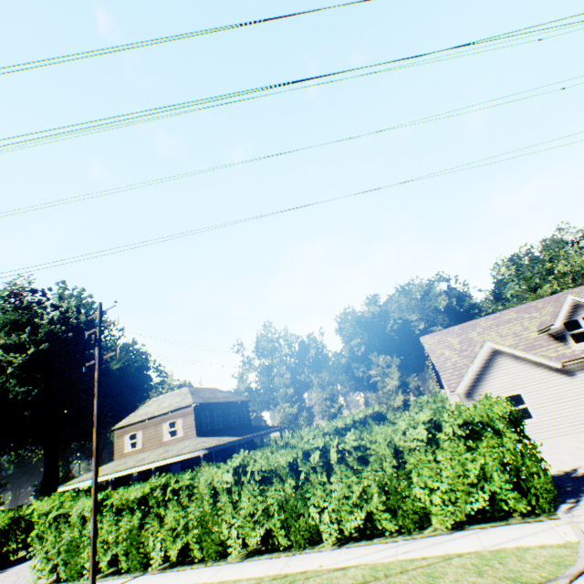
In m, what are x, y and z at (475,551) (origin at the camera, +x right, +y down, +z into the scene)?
(4.55, 6.42, 7.22)

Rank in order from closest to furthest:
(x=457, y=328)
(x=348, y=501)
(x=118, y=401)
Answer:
1. (x=348, y=501)
2. (x=457, y=328)
3. (x=118, y=401)

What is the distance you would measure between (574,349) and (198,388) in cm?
3198

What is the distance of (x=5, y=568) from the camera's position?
19.4 metres

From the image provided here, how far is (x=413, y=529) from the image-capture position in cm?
948

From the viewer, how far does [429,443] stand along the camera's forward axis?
9.55 m

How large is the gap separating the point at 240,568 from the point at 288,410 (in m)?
64.7

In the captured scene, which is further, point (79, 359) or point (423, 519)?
point (79, 359)

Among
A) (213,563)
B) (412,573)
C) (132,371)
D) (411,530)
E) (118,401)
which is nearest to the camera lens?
(412,573)

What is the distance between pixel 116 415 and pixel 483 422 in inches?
2330

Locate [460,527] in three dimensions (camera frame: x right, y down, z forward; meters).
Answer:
(4.95, 6.93, 8.58)

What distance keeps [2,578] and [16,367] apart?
107ft

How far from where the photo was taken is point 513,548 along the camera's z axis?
273 inches

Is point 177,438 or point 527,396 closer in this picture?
point 527,396

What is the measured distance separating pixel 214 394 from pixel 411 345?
1807 inches

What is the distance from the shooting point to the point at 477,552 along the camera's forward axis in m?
7.17

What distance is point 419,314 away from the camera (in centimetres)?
6450

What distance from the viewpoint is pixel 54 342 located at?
44.9 meters

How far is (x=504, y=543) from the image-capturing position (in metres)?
7.25

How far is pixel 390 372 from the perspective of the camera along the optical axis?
30.6 m

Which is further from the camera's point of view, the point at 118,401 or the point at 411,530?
the point at 118,401

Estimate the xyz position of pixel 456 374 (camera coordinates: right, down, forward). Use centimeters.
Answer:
(1066, 534, 1889)

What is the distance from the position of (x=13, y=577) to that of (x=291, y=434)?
3603 cm
